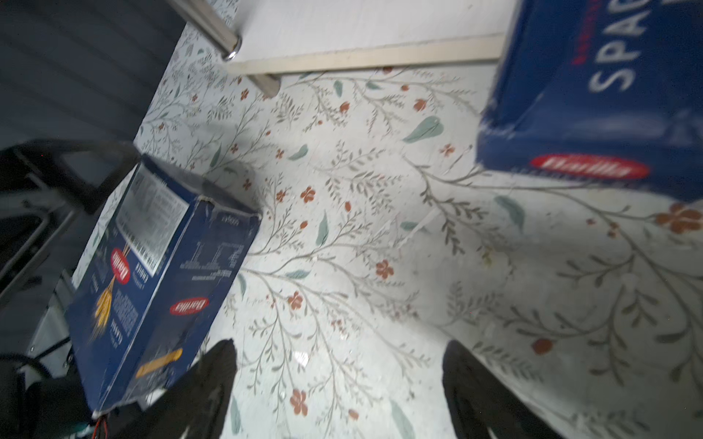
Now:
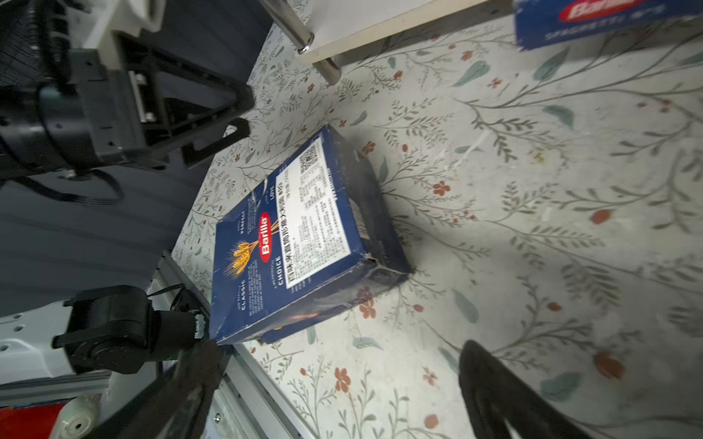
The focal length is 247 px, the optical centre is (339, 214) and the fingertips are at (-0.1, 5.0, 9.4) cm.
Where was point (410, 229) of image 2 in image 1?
[349, 313]
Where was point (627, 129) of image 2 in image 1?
[574, 247]
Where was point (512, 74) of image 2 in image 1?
[466, 145]
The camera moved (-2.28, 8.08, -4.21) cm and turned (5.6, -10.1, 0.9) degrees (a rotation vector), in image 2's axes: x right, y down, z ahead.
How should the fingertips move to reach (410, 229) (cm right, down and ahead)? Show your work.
Same point in image 1: (349, 313)
Lens distortion: small
Corrected for the turn = (349, 313) rotated by (-5.6, 10.1, -0.9) degrees = (397, 345)
Shift in y = 345 - 229 = 116 px
Pixels from centre = 345 - 214 = 131 px
Depth = (focal length · move down - pixels from centre · move ahead) / shift = (247 · 8.08 - 131 · (-4.21)) / 116 = (1995.76 - (-551.51)) / 116 = 2547.27 / 116 = 22.0 cm
Right of the camera = (x - centre x) · depth / focal length = (410 - 339) · 22.0 / 247 = 6.3 cm
Down from the camera = (y - centre y) · depth / focal length = (229 - 214) · 22.0 / 247 = 1.3 cm
From the fingertips = (right, down, depth) - fingertips = (6.3, 1.3, 22.0) - (-0.1, 5.0, 9.4) = (6.4, -3.7, 12.6) cm
If I closed now, would that point be between the fingertips? no
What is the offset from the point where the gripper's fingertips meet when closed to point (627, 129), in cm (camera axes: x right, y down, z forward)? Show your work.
Same point in image 1: (574, 247)
Lens distortion: small
Corrected for the turn = (574, 247) rotated by (-5.6, 10.1, -0.9) degrees = (682, 277)
Shift in y = 277 - 129 = 148 px
Pixels from centre = 277 - 214 = 63 px
Depth = (focal length · move down - pixels from centre · move ahead) / shift = (247 · 8.08 - 63 · (-4.21)) / 148 = (1995.76 - (-265.23)) / 148 = 2260.99 / 148 = 15.3 cm
Right of the camera ≈ 17.9 cm
Down from the camera ≈ -4.9 cm
From the fingertips = (right, down, depth) - fingertips = (17.9, -4.9, 15.3) - (-0.1, 5.0, 9.4) = (18.0, -9.9, 5.9) cm
If I closed now, would that point be between the fingertips? no
